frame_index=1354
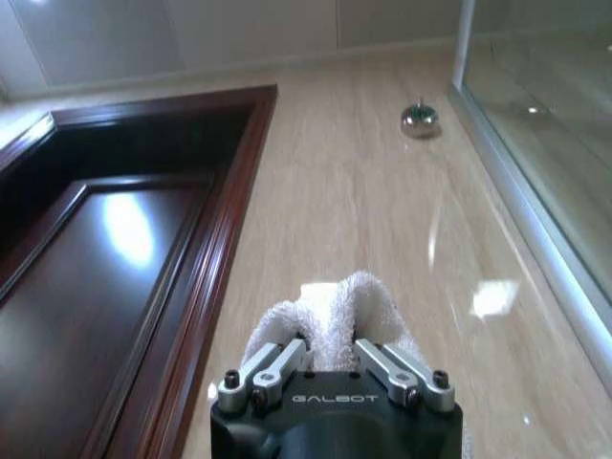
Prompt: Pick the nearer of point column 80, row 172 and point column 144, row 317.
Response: point column 144, row 317

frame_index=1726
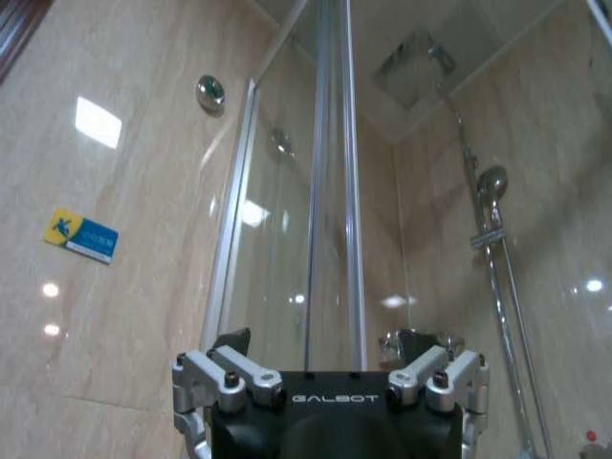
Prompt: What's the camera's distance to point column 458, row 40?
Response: 49.4 inches

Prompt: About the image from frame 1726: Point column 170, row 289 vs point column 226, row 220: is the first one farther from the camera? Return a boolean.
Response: false

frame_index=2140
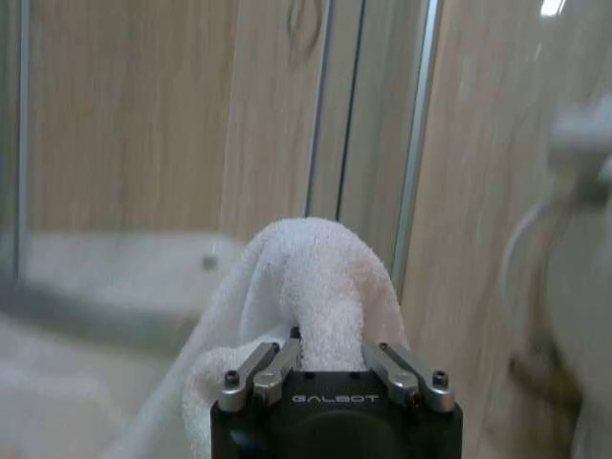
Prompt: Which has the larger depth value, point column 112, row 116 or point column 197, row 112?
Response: point column 197, row 112

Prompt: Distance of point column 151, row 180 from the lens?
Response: 43.8 inches

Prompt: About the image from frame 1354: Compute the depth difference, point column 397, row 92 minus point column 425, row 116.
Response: 6.5 inches

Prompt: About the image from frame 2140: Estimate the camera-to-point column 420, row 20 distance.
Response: 32.0 inches

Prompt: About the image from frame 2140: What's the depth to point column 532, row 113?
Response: 28.4 inches

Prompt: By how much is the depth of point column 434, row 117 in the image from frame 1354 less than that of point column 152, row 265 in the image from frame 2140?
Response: 11.3 inches

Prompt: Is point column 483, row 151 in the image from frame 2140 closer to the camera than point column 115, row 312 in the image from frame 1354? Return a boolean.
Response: false

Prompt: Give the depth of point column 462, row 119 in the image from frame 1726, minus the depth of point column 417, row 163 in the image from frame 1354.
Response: 26.7 inches

